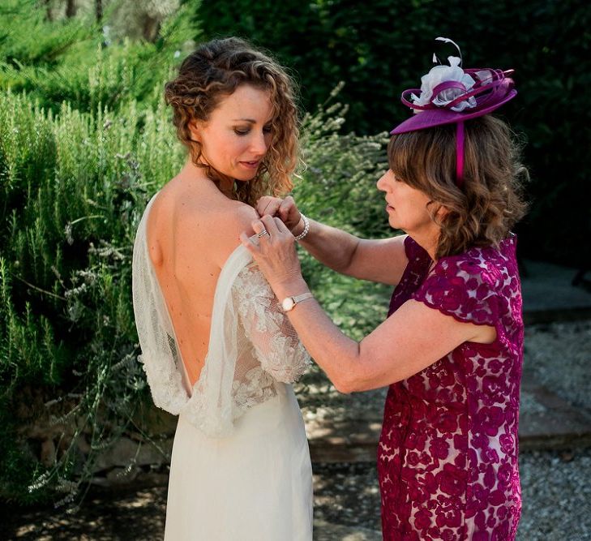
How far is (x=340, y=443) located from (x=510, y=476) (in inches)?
93.9

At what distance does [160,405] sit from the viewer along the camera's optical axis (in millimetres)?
2256

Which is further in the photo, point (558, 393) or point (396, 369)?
point (558, 393)

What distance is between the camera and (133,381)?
11.5 ft

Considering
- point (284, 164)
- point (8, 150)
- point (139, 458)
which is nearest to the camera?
point (284, 164)

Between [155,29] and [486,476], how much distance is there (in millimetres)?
5373

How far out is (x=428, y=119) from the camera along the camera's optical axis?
198 centimetres

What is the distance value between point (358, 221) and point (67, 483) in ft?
7.55

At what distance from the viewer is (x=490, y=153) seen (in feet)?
6.43

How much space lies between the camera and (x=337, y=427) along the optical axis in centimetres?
462

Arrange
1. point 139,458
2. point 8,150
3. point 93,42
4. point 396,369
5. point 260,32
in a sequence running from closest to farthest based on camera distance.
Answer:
point 396,369
point 8,150
point 139,458
point 93,42
point 260,32

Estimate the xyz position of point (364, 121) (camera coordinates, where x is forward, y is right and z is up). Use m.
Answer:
(6.14, 0.51, 1.11)

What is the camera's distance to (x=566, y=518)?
3.85 m

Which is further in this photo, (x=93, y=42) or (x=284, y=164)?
(x=93, y=42)

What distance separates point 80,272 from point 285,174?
1184 millimetres

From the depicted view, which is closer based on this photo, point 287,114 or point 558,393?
point 287,114

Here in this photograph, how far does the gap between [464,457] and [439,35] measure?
503cm

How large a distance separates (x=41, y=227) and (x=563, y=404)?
10.5ft

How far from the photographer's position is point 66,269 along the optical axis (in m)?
3.48

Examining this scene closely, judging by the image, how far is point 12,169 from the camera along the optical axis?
3363mm

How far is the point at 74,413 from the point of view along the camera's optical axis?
3.42m

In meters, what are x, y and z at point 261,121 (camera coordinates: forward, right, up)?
(2.09, -0.09, 0.38)

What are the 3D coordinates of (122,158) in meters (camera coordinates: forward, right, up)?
(3.33, -0.70, 0.45)
